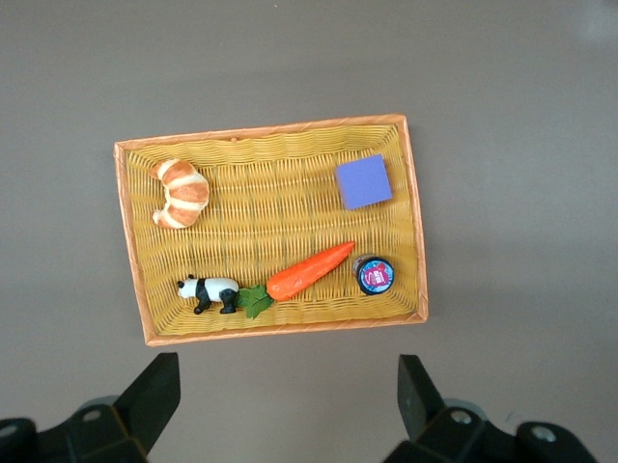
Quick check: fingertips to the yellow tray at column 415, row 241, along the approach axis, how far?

33.9 centimeters

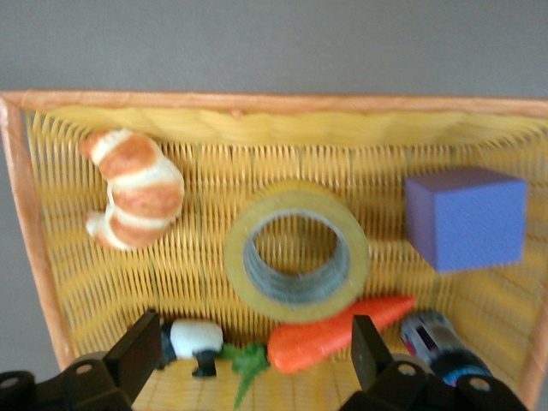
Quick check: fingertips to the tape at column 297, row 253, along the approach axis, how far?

14.5 centimeters

